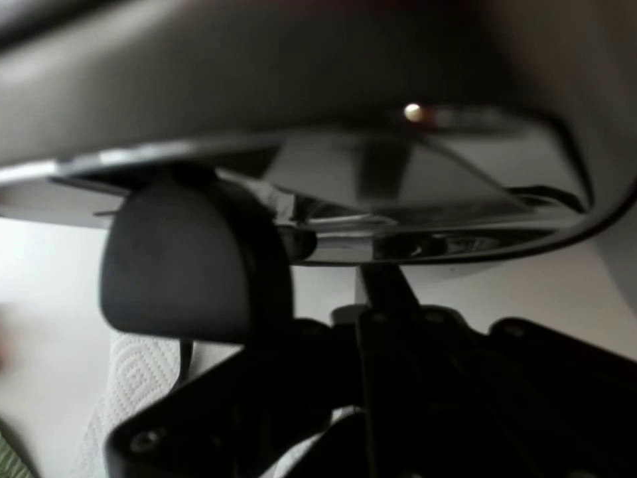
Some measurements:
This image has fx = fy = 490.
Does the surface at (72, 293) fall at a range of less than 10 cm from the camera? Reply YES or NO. NO
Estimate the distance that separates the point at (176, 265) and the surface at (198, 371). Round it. approximately 19 cm
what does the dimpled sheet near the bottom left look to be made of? It looks like paper towel.
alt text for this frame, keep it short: Blurry wrist-camera close-up of a glossy reflective object
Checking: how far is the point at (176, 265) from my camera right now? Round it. approximately 8 cm
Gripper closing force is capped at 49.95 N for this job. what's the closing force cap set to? The closing force cap is 49.95 N.
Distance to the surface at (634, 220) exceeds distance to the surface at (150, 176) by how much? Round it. approximately 9 cm
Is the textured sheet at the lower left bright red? No, the textured sheet at the lower left is white.
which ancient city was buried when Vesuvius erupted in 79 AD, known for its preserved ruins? Pompeii
